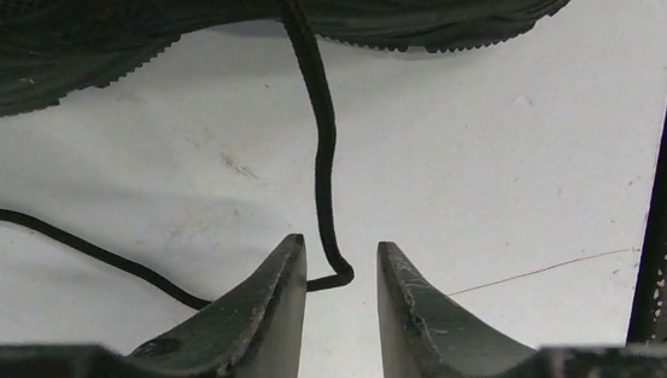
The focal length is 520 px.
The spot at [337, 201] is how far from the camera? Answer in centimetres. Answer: About 18.8 cm.
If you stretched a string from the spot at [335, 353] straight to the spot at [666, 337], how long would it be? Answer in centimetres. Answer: That's roughly 12.6 cm.
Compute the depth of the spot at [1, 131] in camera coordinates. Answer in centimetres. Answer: It's 18.6 cm away.
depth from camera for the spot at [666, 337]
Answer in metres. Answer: 0.193 m.
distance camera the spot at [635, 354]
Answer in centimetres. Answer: About 3.4 cm from the camera.
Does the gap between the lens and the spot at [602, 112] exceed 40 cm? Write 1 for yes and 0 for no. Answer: 0
